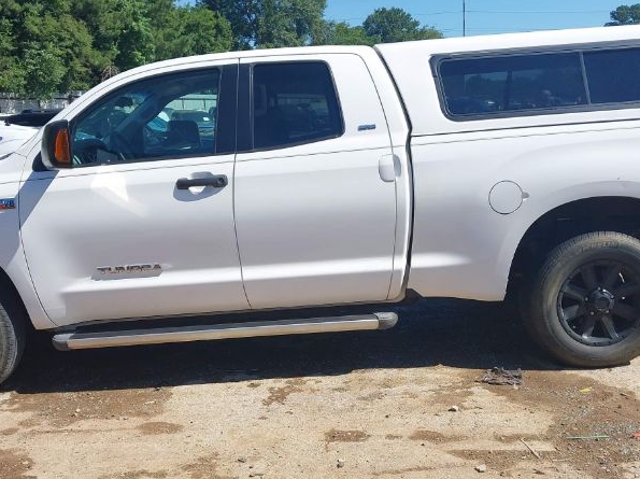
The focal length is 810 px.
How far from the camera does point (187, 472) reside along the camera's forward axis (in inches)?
160

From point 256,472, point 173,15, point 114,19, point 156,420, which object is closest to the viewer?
point 256,472

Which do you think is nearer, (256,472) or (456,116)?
(256,472)

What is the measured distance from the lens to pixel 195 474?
13.2ft

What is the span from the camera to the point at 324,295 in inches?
199

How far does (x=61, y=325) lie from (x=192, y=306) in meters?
0.83

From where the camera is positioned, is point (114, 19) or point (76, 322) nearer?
point (76, 322)

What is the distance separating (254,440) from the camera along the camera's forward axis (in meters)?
4.40

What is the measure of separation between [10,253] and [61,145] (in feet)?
2.43

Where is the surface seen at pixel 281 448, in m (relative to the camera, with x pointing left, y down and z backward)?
(0.21, 1.11, -4.30)

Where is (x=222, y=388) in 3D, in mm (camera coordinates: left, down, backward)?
(632, 958, -5210)

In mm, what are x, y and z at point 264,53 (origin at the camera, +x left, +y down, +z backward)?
(349, -1156, -5125)

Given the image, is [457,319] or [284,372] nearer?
[284,372]

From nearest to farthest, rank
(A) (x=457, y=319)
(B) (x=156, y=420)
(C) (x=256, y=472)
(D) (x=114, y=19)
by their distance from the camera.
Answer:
(C) (x=256, y=472) < (B) (x=156, y=420) < (A) (x=457, y=319) < (D) (x=114, y=19)

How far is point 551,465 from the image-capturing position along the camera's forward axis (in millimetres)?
3990

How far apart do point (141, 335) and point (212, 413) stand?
643 millimetres

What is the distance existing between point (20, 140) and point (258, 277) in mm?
6070

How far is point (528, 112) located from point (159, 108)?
2282 millimetres

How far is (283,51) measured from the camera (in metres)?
5.21

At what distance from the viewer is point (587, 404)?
4736mm

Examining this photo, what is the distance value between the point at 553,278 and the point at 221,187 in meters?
2.14

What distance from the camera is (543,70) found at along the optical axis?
5.14 m

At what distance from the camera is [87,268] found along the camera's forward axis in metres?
4.91
